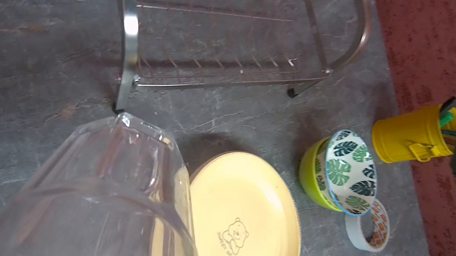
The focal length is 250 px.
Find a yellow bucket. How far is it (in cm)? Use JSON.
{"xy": [405, 140], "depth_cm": 49.4}
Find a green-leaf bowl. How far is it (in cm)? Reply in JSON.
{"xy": [347, 171], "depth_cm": 43.1}
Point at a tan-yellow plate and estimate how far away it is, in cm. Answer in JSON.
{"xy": [246, 238], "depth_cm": 34.3}
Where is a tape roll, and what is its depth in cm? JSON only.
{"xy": [367, 228], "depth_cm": 49.8}
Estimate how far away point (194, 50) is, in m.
0.395
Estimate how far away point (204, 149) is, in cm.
37.3
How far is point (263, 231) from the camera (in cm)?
36.0
